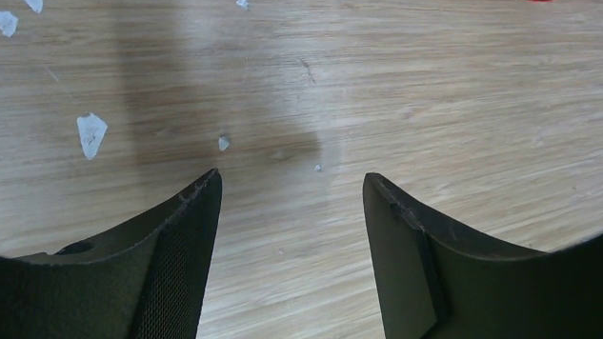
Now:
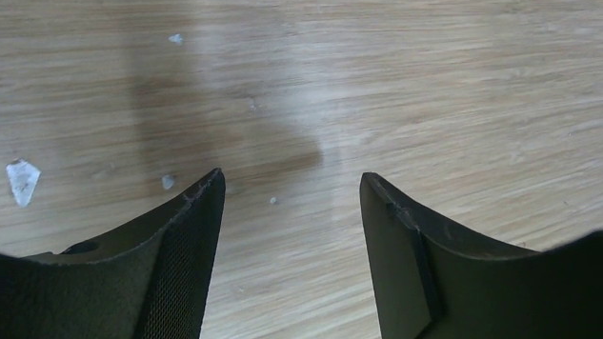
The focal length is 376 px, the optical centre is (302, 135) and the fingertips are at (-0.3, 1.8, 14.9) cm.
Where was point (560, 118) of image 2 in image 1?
[579, 106]
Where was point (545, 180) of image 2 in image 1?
[559, 165]
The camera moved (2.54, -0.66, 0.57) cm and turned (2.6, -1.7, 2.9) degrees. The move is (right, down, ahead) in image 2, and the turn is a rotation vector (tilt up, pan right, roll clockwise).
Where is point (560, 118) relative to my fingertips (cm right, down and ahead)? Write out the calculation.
In image 1: (579, 106)
Lens distortion: small
With the camera's turn undone = (579, 106) rotated by (-2.6, 1.7, -2.9) degrees = (594, 108)
Parallax in x = 594 - 560 = 34 px
Pixels from centre = 594 - 302 = 292 px
Depth = (focal length × move right - pixels from centre × move ahead) / parallax = (376 × 2.54 - 292 × 0.57) / 34 = (955.04 - 166.44) / 34 = 788.6 / 34 = 23.2 cm
Right of the camera ≈ 16.2 cm
Down from the camera ≈ -1.1 cm
From the fingertips = (right, down, depth) - fingertips = (16.2, -1.1, 23.2) - (-0.3, 1.8, 14.9) = (16.5, -2.9, 8.3) cm
Between the fingers? no
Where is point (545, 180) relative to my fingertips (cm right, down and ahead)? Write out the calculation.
In image 1: (559, 165)
Lens distortion: small
With the camera's turn undone = (559, 165) rotated by (-2.6, 1.7, -2.9) degrees = (578, 169)
Parallax in x = 578 - 545 = 33 px
Pixels from centre = 578 - 302 = 276 px
Depth = (focal length × move right - pixels from centre × move ahead) / parallax = (376 × 2.54 - 276 × 0.57) / 33 = (955.04 - 157.32) / 33 = 797.72 / 33 = 24.2 cm
Right of the camera ≈ 15.8 cm
Down from the camera ≈ 2.9 cm
From the fingertips = (right, down, depth) - fingertips = (15.8, 2.9, 24.2) - (-0.3, 1.8, 14.9) = (16.1, 1.1, 9.3) cm
Between the fingers? no
